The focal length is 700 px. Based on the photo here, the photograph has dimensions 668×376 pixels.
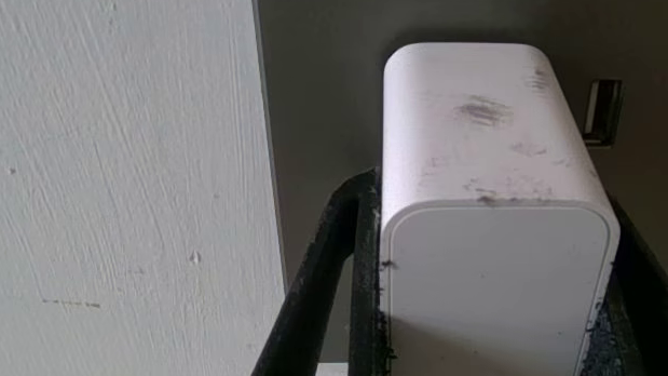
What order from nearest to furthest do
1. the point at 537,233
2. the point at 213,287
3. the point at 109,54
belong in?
the point at 537,233, the point at 109,54, the point at 213,287

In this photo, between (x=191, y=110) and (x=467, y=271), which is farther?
(x=191, y=110)

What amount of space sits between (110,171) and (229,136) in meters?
0.03

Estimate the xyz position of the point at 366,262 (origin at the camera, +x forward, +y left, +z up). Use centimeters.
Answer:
(10.3, -0.5, -1.1)

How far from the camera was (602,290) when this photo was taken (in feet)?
0.29

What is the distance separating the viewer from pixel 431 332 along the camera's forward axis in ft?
0.32

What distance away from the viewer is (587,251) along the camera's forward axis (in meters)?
0.09

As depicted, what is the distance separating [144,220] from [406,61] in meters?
0.07

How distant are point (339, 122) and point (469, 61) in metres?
0.03

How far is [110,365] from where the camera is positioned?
17.5 cm

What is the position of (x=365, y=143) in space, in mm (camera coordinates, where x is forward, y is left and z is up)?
(131, -6, 8)

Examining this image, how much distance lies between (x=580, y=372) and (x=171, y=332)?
0.333ft

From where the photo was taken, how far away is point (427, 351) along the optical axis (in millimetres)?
99

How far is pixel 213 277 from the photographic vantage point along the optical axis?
0.522ft

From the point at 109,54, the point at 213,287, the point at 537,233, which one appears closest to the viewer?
the point at 537,233

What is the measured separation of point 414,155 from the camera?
0.10 metres

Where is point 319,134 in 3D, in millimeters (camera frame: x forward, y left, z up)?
(131, 2, 10)

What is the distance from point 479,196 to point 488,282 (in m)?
0.01

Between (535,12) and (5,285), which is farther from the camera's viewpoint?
(5,285)

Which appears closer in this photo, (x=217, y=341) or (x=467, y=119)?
(x=467, y=119)

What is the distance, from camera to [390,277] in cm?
9.2

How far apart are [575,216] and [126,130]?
0.09 meters

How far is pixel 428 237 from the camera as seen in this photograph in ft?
0.29
